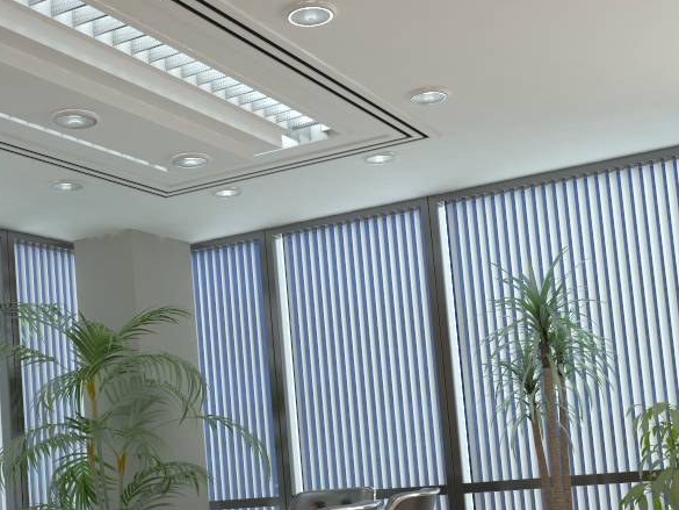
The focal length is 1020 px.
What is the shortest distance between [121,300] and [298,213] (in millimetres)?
1599

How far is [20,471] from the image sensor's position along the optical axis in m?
7.74

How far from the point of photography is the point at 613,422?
7.35 metres

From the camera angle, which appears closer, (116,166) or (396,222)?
(116,166)

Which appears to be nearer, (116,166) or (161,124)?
(161,124)

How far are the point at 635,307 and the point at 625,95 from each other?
1.87 metres

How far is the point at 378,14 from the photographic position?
4.75m

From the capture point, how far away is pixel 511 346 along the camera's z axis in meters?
7.76

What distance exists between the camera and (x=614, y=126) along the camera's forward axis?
6.69 m

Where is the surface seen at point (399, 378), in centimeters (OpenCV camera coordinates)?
(49, 99, 821)

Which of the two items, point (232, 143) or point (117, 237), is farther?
point (117, 237)

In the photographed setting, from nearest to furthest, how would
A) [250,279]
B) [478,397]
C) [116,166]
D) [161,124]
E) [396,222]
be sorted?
[161,124] < [116,166] < [478,397] < [396,222] < [250,279]

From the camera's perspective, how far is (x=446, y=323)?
7912 millimetres

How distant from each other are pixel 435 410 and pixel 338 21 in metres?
3.97

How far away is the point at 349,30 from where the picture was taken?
16.1 ft

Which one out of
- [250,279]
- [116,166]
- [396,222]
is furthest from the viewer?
[250,279]

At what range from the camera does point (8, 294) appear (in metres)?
7.99

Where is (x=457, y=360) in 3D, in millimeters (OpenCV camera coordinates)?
(932, 830, 7981)

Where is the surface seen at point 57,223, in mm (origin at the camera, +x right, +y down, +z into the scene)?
(-2168, -231, 8054)

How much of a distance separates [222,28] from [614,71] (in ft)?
7.36

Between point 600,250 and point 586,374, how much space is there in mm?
922

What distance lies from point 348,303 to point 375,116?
269cm

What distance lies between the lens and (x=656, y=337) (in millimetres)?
7231
